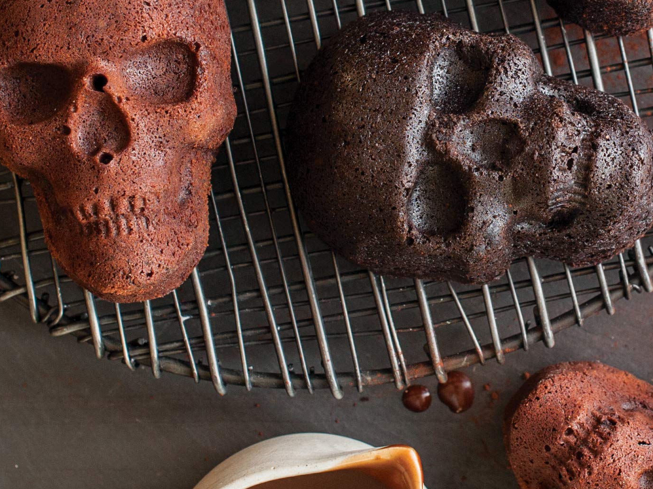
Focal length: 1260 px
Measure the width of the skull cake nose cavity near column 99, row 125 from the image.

1.3 cm

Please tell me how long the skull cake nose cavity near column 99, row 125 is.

2.2 cm

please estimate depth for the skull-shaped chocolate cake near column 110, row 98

31.8 cm

